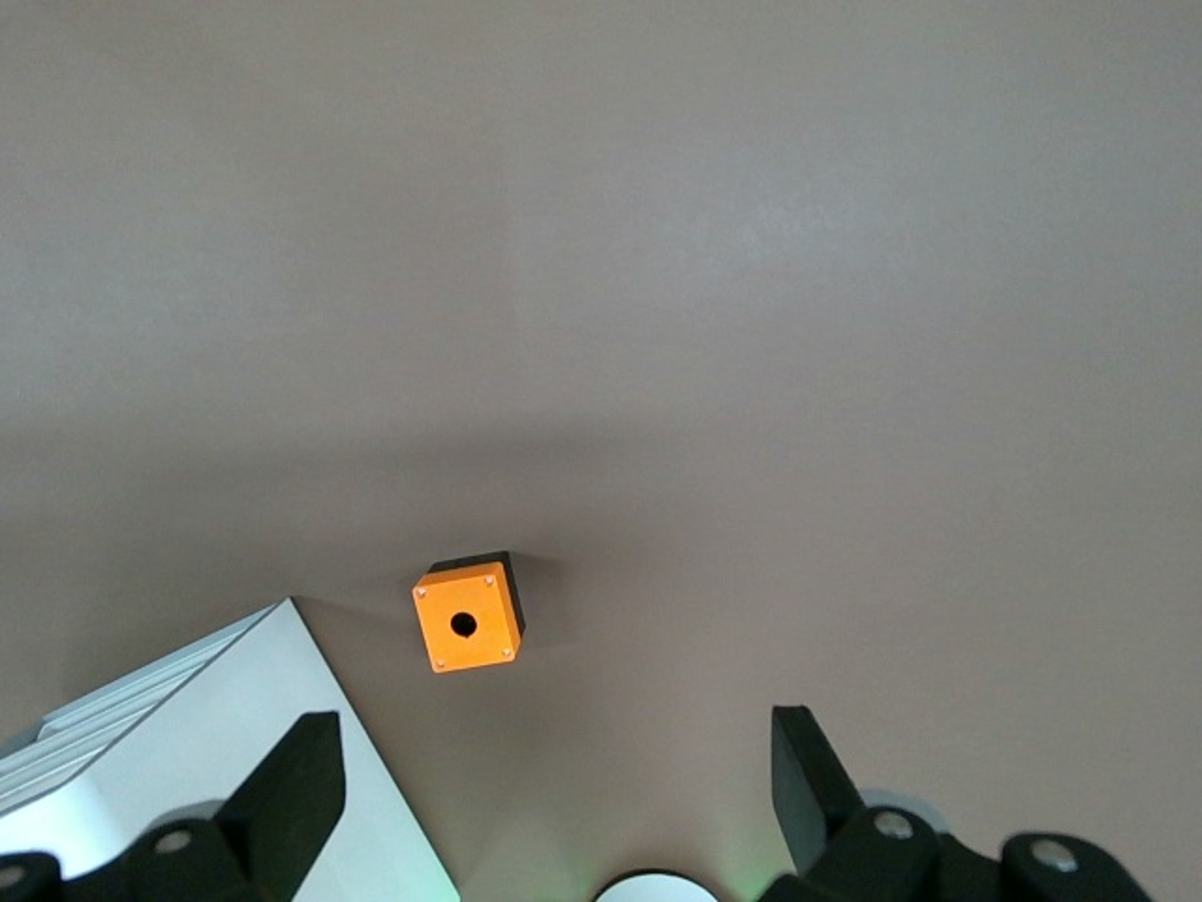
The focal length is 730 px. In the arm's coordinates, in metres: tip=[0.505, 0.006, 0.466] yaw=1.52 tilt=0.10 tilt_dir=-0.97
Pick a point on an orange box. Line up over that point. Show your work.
Orange box: at (470, 609)
Spot straight below the gripper: (630, 427)
Gap right in the image ≈ -0.129 m
Gap up in the image ≈ -0.141 m
Image right, in the arm's axes = (cos(yaw), sin(yaw)) = (cos(1.52), sin(1.52)) = (0.051, 0.999)
Image up, in the arm's axes = (-sin(yaw), cos(yaw)) = (-0.999, 0.051)
Move = gap right × image right + gap up × image up = -0.129 × (0.051, 0.999) + (-0.141) × (-0.999, 0.051) = (0.134, -0.136) m
Target = tip + move = (0.505, 0.006) + (0.134, -0.136) = (0.639, -0.130) m
Length of the move = √(0.134² + (-0.136)²) = 0.191 m
Lined up to begin with (within 0.02 m)? 0.191 ≥ 0.02, so no
